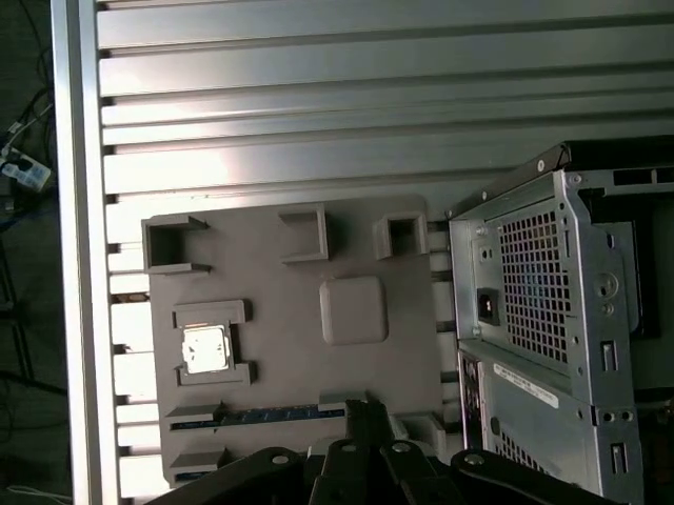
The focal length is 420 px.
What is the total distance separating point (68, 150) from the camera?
331 millimetres

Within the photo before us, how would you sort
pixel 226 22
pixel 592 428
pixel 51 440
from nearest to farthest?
pixel 592 428, pixel 226 22, pixel 51 440

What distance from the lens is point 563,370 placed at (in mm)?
197

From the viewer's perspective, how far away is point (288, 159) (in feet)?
1.10

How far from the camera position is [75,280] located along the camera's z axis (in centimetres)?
32.7

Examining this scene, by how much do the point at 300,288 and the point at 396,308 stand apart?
3.00 inches

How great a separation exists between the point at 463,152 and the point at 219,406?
0.28 metres

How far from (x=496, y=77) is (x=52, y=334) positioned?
1.29 metres

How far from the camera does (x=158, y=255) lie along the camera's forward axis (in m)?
0.30

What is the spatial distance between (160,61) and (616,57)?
0.38 metres

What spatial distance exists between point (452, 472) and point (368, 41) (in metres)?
0.33

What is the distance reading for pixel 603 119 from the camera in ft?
1.11

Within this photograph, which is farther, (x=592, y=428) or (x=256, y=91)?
(x=256, y=91)

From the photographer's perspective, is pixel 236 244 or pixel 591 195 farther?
pixel 236 244

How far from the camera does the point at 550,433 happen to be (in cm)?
18.7

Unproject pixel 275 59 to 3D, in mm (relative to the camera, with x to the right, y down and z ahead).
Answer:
(-50, -162, 337)

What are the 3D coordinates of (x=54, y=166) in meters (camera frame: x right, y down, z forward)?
(-0.806, -0.261, 1.174)

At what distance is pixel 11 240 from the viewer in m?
1.16

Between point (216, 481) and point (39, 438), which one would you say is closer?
point (216, 481)

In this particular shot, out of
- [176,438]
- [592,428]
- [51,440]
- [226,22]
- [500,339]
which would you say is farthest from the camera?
[51,440]

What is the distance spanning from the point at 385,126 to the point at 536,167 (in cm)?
17.4

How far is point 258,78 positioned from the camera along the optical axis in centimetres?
33.6

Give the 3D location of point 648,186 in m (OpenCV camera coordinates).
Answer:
(0.124, -0.029, 0.164)
